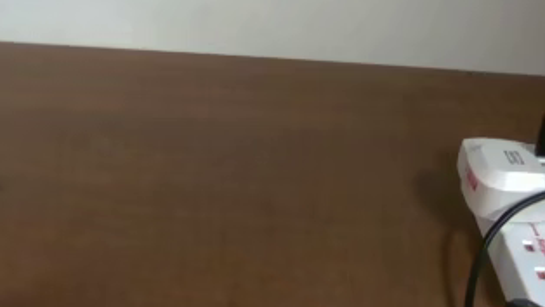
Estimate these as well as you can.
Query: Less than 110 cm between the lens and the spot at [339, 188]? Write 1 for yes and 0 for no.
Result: 1
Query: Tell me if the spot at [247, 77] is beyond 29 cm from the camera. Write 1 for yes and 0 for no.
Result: 1
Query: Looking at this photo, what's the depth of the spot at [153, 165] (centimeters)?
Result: 43.5
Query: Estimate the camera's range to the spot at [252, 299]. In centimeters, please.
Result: 32.7
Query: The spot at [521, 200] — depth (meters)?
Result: 0.350
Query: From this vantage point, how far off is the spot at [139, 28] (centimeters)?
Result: 61.1
